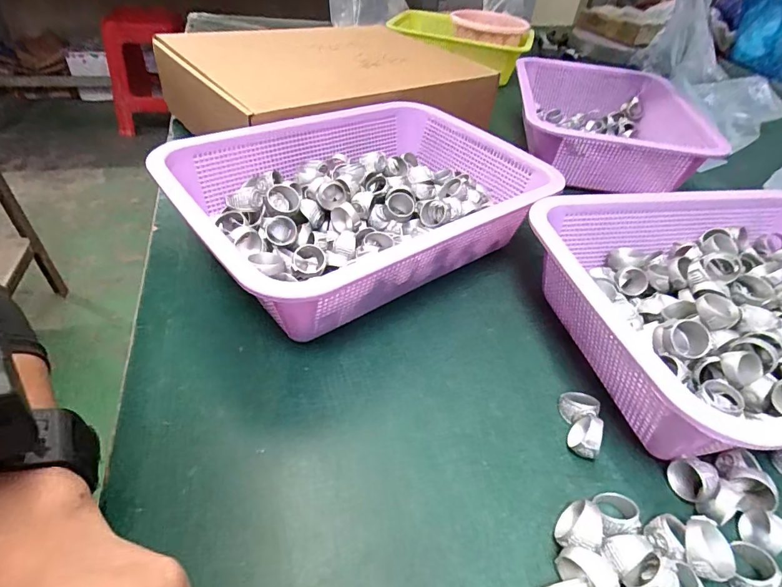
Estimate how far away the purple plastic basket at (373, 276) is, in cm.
39.9
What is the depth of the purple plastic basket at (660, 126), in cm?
61.1
